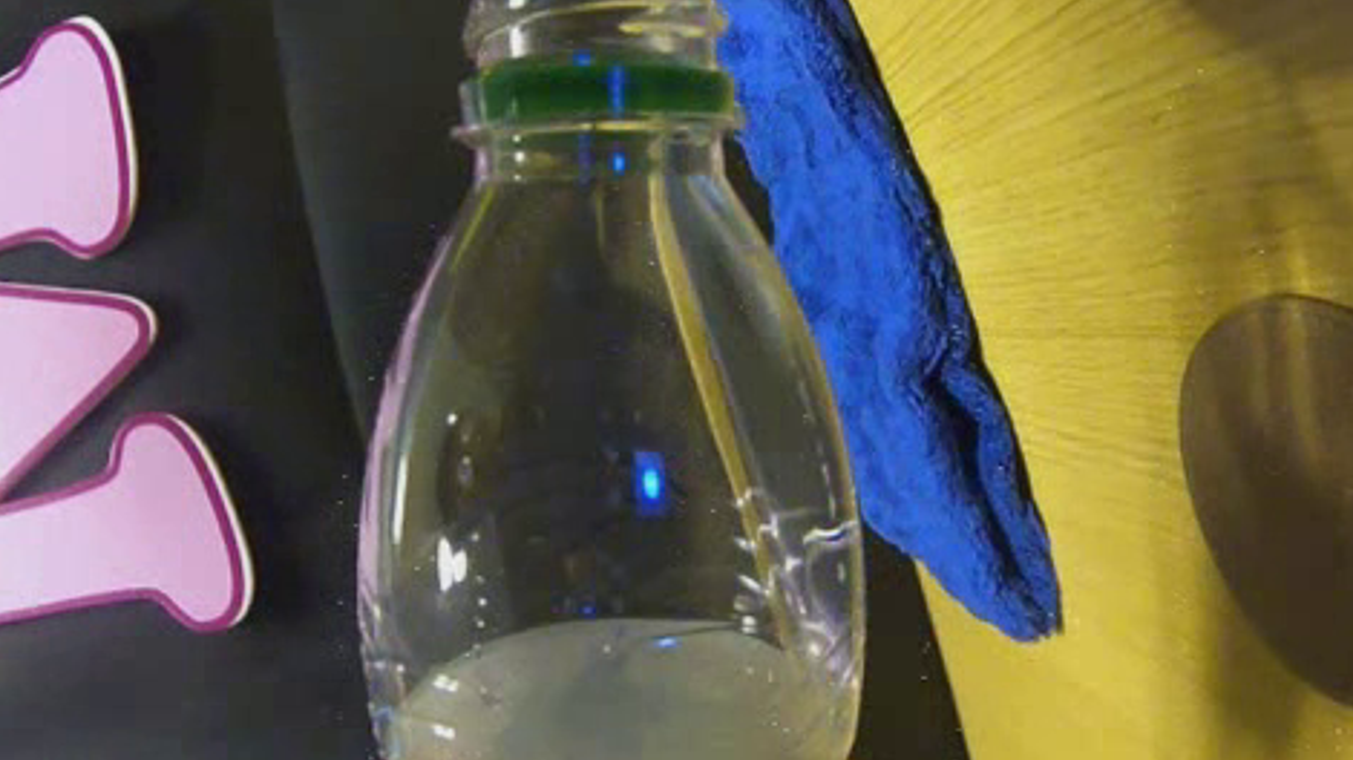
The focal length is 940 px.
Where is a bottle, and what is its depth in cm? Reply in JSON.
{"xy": [614, 542], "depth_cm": 9.1}
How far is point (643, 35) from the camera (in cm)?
9.4
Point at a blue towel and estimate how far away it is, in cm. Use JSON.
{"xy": [859, 225], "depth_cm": 35.0}
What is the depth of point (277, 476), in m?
0.419
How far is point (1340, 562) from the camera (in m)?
0.133
